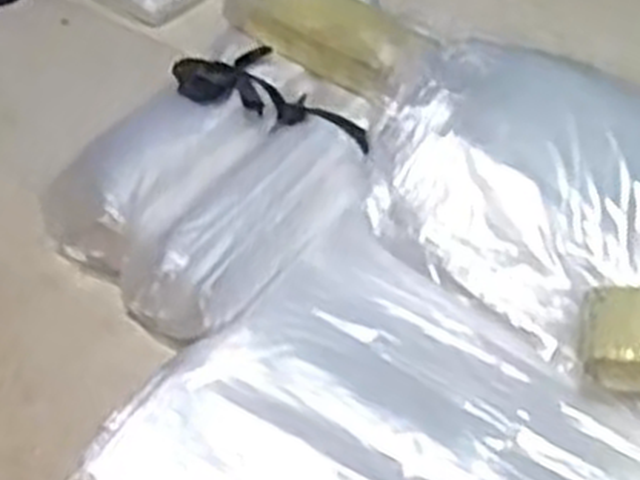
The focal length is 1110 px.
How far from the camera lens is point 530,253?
636 millimetres

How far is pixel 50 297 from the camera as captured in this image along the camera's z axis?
2.271 ft

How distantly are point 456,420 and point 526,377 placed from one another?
4.7 centimetres

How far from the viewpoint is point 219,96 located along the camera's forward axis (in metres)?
0.734

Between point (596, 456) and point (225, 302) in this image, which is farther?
point (225, 302)

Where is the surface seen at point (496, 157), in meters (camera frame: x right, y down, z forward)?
(0.105, -0.049, 0.663)

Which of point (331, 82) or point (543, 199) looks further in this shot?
point (331, 82)

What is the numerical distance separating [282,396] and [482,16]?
0.393 meters

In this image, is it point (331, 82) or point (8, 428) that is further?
point (331, 82)

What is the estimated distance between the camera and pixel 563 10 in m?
0.877

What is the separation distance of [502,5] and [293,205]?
303 millimetres

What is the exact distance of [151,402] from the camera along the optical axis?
2.045ft

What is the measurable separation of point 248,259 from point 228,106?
0.126 m

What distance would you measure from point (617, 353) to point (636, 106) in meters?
0.181

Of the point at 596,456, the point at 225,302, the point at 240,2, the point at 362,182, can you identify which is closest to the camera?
the point at 596,456

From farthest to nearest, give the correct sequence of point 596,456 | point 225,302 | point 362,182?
1. point 362,182
2. point 225,302
3. point 596,456

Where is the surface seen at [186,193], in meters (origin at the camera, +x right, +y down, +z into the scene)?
(-0.081, -0.029, 0.673)

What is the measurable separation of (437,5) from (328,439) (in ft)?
1.358

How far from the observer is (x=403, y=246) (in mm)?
660

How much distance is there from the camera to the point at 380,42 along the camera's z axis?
29.95 inches

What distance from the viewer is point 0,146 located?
0.780 m

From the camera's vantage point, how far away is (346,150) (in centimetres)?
72.6

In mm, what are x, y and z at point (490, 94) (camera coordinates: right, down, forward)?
(105, -90, 685)
